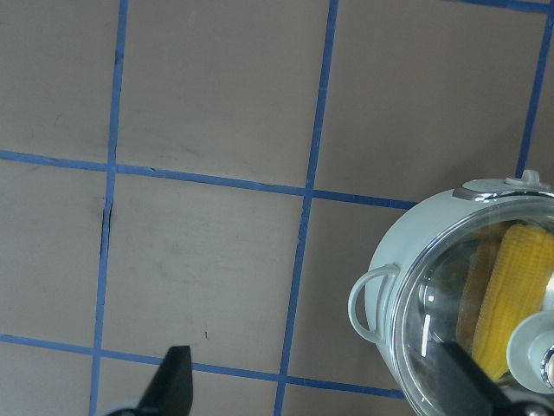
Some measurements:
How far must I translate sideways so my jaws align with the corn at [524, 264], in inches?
Right by 8.8 in
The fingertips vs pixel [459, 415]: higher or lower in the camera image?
Higher
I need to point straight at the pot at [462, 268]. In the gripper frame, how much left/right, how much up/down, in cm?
Right by 19.1 cm / down by 3.8 cm
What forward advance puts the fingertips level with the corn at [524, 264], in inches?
~8.9 in
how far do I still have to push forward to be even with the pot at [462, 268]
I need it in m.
~0.281 m
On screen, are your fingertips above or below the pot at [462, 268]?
Below
